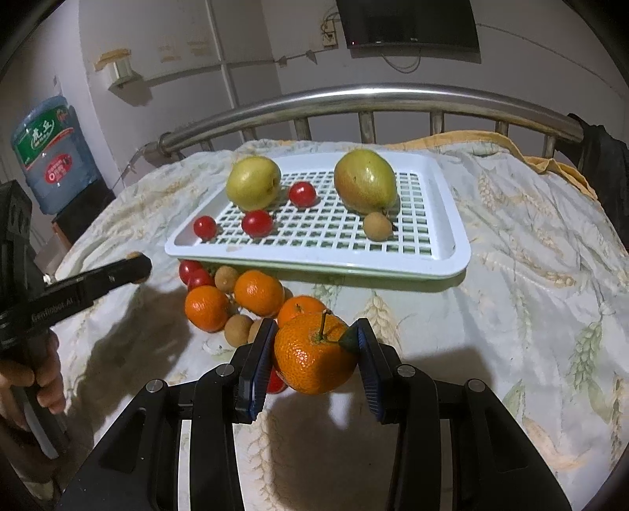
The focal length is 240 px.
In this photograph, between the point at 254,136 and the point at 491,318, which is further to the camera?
the point at 254,136

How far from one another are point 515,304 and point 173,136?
31.43 inches

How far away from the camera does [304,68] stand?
1.133 meters

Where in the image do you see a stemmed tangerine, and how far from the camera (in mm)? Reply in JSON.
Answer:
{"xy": [314, 353], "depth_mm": 91}

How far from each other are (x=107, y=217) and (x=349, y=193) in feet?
1.560

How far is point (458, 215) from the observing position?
0.196 m

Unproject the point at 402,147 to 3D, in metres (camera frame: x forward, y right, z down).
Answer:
(0.416, 0.177, -0.227)

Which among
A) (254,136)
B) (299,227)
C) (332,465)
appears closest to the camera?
(332,465)

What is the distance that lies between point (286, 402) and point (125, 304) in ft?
0.774

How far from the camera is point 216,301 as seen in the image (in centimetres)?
18.1

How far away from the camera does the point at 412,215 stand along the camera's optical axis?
0.800ft

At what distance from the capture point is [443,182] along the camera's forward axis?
24.5cm

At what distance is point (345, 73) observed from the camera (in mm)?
1100

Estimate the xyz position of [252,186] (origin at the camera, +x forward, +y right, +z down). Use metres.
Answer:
(0.266, -0.070, -0.088)

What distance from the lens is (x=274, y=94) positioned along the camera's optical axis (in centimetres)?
122.6

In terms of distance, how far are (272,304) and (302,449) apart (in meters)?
0.106

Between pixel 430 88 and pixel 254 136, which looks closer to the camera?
pixel 430 88

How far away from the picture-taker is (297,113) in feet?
1.403

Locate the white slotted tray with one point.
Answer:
[444, 259]
